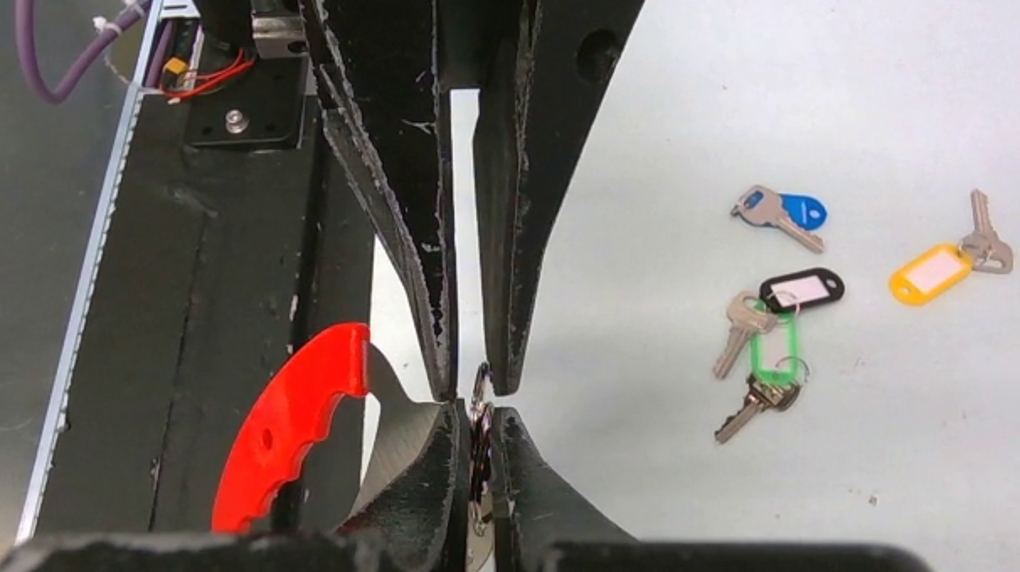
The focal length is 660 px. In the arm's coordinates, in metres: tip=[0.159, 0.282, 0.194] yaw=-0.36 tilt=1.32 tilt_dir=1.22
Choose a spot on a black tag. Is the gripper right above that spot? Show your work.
Black tag: pixel (805, 290)
Spot straight below the gripper: (497, 539)
Offset right in the image ≈ 0.165 m
Offset up in the image ≈ 0.125 m
Image right, in the arm's axes = (cos(yaw), sin(yaw)) = (cos(-0.36), sin(-0.36)) = (0.936, -0.352)
Image up, in the arm's axes = (-sin(yaw), cos(yaw)) = (0.352, 0.936)
Move = offset right × image right + offset up × image up = 0.165 × (0.936, -0.352) + 0.125 × (0.352, 0.936) = (0.198, 0.059) m
Goal = tip + move = (0.159, 0.282) + (0.198, 0.059) = (0.357, 0.341) m
Length of the move = √(0.198² + 0.059²) = 0.207 m
Lined up (within 0.02 m)? 0.207 ≥ 0.02, so no
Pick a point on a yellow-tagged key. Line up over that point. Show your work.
Yellow-tagged key: pixel (943, 266)
Spot straight below the gripper: (497, 539)
Offset right in the image ≈ 0.242 m
Offset up in the image ≈ 0.138 m
Image right, in the arm's axes = (cos(yaw), sin(yaw)) = (cos(-0.36), sin(-0.36)) = (0.936, -0.352)
Image up, in the arm's axes = (-sin(yaw), cos(yaw)) = (0.352, 0.936)
Move = offset right × image right + offset up × image up = 0.242 × (0.936, -0.352) + 0.138 × (0.352, 0.936) = (0.275, 0.044) m
Goal = tip + move = (0.159, 0.282) + (0.275, 0.044) = (0.434, 0.326) m
Length of the move = √(0.275² + 0.044²) = 0.278 m
Lined up before moving (within 0.02 m)? 0.278 ≥ 0.02, so no
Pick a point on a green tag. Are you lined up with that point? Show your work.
Green tag: pixel (775, 350)
Spot straight below the gripper: (497, 539)
Offset right in the image ≈ 0.145 m
Offset up in the image ≈ 0.092 m
Image right, in the arm's axes = (cos(yaw), sin(yaw)) = (cos(-0.36), sin(-0.36)) = (0.936, -0.352)
Image up, in the arm's axes = (-sin(yaw), cos(yaw)) = (0.352, 0.936)
Move = offset right × image right + offset up × image up = 0.145 × (0.936, -0.352) + 0.092 × (0.352, 0.936) = (0.168, 0.035) m
Goal = tip + move = (0.159, 0.282) + (0.168, 0.035) = (0.327, 0.317) m
Length of the move = √(0.168² + 0.035²) = 0.172 m
Lined up (within 0.02 m)? 0.172 ≥ 0.02, so no
